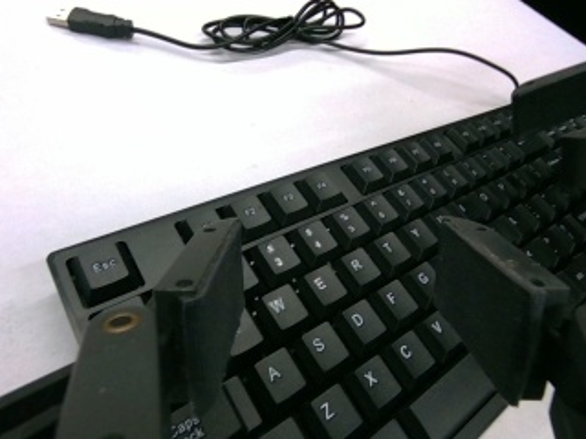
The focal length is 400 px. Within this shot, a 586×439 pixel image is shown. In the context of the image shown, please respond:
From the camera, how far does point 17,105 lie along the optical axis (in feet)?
0.64

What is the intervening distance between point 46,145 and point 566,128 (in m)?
0.32

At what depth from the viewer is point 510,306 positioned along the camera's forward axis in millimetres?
72

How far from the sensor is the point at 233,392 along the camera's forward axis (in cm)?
12.2

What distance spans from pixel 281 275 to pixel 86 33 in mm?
199

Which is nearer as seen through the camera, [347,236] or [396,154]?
[347,236]

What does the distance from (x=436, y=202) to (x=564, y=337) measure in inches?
5.38

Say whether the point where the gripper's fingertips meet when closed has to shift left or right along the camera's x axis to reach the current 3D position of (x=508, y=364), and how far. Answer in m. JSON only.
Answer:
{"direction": "right", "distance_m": 0.027}

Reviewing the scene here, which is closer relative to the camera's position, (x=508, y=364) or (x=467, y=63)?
(x=508, y=364)

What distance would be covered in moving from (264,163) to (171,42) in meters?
0.11

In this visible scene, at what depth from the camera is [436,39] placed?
36.1 cm

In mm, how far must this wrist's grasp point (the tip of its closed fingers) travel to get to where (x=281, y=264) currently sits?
42

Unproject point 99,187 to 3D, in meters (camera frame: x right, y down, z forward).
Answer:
(-0.084, -0.014, 0.177)

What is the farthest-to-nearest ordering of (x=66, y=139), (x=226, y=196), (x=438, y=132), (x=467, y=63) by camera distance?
(x=467, y=63), (x=438, y=132), (x=66, y=139), (x=226, y=196)

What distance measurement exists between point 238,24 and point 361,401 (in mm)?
247

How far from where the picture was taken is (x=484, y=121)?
9.84 inches

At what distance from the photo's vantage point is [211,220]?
15.3cm

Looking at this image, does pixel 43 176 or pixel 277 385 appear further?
pixel 43 176

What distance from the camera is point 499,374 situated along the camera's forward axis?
0.252ft

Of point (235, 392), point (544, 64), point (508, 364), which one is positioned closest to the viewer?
point (508, 364)

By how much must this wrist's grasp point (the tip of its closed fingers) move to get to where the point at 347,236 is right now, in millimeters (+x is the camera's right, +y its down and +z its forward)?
(8, 0, 53)

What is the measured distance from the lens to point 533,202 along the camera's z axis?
0.706 feet

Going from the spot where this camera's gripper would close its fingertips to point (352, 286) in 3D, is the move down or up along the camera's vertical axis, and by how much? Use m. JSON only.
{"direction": "down", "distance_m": 0.019}

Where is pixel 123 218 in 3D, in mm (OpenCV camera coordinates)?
(-71, 0, 171)

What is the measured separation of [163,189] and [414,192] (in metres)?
0.12

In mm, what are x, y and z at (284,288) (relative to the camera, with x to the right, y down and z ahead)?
(-3, 25, 145)

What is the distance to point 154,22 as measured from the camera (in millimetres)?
265
